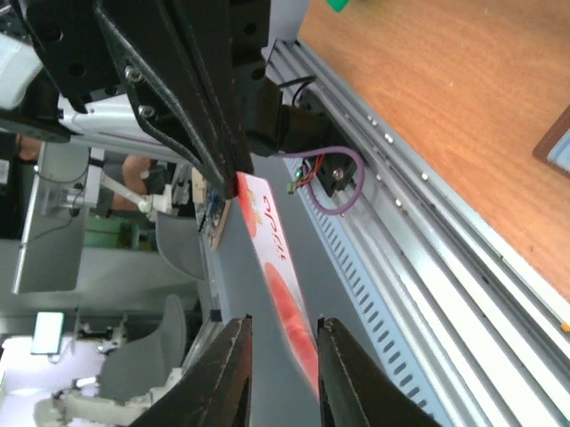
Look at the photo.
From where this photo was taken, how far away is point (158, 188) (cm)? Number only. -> 154.5
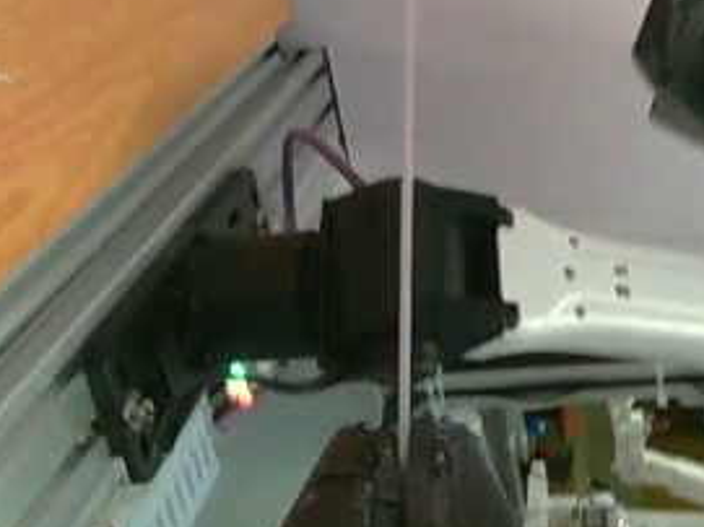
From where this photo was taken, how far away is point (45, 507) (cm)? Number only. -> 38.9
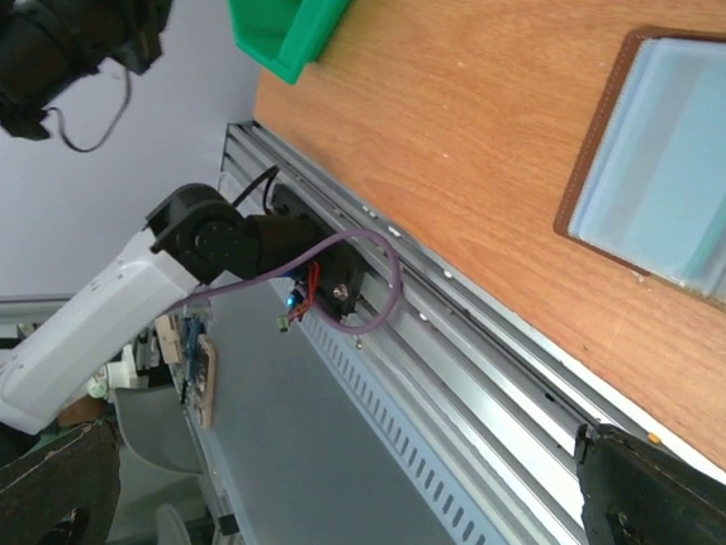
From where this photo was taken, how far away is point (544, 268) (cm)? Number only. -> 28.7
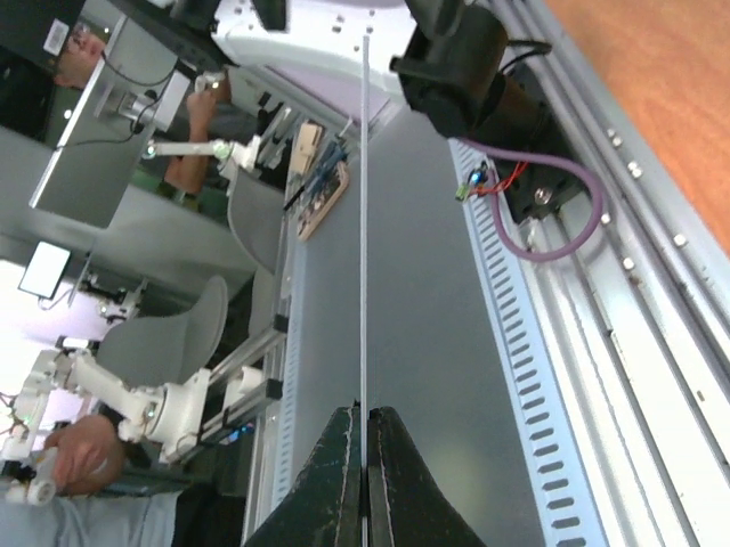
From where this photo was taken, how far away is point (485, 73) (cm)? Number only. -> 34.4
